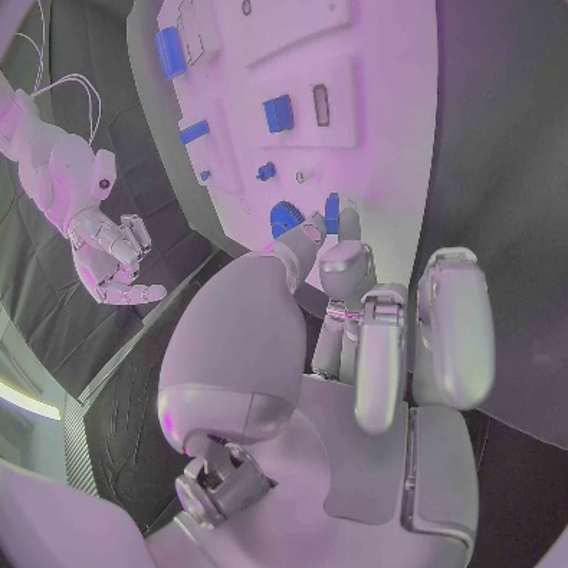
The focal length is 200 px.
The depth at the spot at (197, 153) is 28 centimetres.
The estimated depth of the spot at (249, 232) from the camera is 33 centimetres.
Relative to the camera, the spot at (311, 133) sits at a depth of 13 centimetres.
As for the spot at (252, 161) and the spot at (294, 125), the farther away is the spot at (252, 161).
The spot at (380, 222) is at a depth of 14 centimetres.
The range from the camera to the spot at (423, 171) is 9 centimetres.
